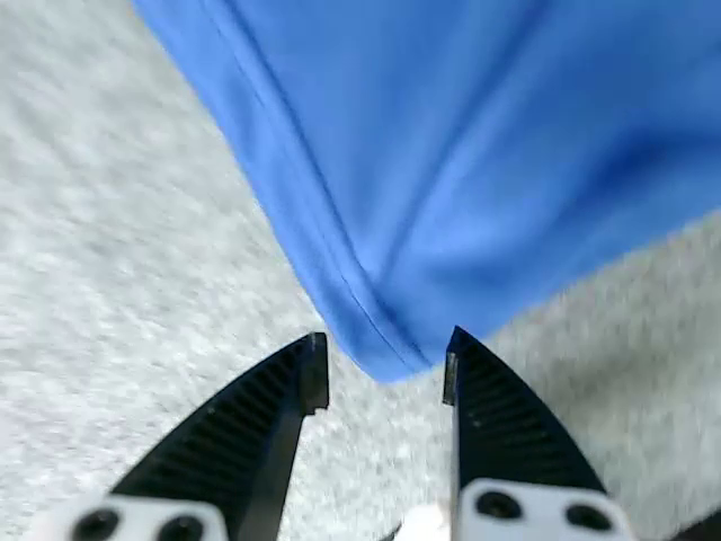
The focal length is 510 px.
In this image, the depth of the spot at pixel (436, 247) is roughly 0.171m.
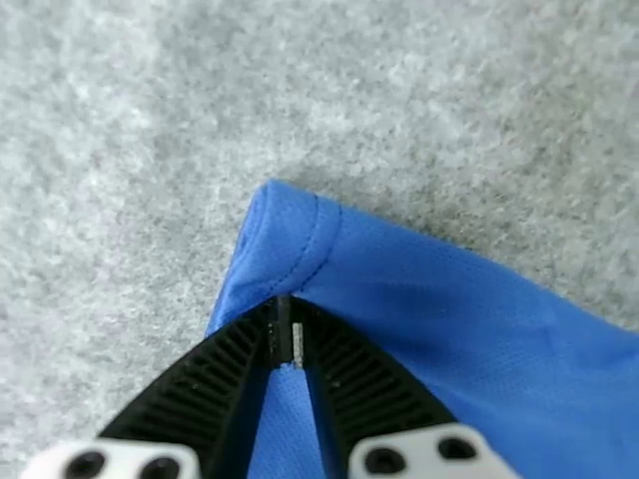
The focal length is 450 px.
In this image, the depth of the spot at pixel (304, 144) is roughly 0.104m.
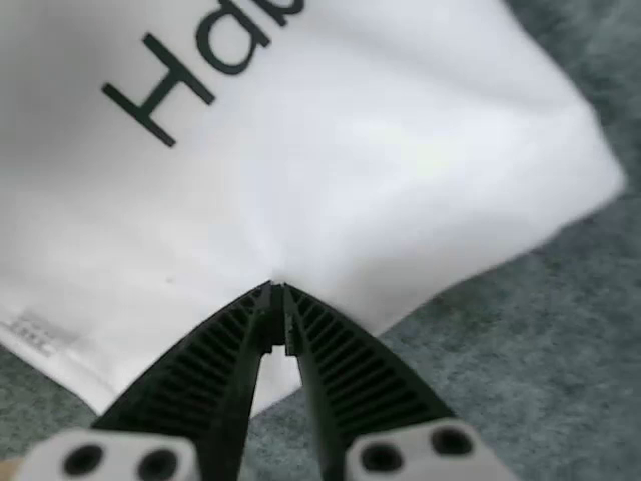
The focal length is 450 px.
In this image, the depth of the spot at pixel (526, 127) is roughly 0.108m.
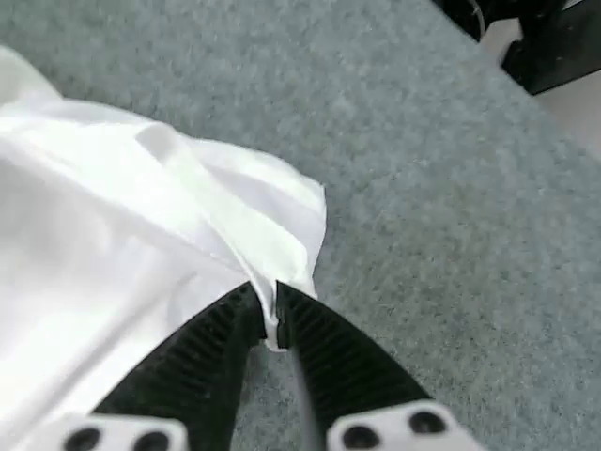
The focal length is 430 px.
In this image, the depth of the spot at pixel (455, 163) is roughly 0.297m.
